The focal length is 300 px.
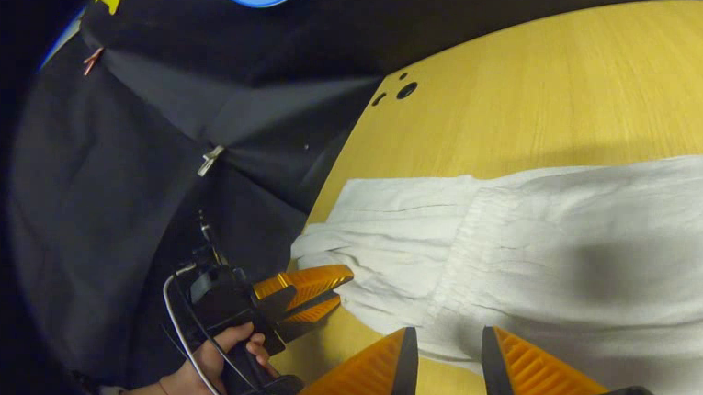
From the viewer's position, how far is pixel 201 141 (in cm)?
82.6

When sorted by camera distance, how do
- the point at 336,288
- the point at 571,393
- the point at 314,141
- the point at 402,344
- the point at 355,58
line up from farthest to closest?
the point at 314,141 → the point at 355,58 → the point at 336,288 → the point at 402,344 → the point at 571,393

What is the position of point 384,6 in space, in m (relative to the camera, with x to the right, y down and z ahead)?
(0.026, -0.394, 0.434)

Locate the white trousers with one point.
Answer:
[635,264]

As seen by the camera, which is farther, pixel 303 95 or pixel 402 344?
pixel 303 95

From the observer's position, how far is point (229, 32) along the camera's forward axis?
543mm

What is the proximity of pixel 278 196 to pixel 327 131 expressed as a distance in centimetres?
33.0

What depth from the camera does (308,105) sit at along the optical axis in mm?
742

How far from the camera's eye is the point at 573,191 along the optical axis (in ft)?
0.55

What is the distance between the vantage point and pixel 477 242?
217 mm

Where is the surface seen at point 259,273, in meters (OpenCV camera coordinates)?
(-0.320, 0.273, 0.923)

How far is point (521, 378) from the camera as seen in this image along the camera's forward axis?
77 mm

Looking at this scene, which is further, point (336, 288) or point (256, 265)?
point (256, 265)

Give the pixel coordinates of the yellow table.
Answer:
(635,71)

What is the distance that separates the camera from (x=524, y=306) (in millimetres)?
159

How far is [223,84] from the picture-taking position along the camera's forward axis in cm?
71.0

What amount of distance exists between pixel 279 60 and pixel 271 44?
2.17 inches

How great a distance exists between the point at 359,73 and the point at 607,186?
0.60 metres

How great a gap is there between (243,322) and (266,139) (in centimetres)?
66.3
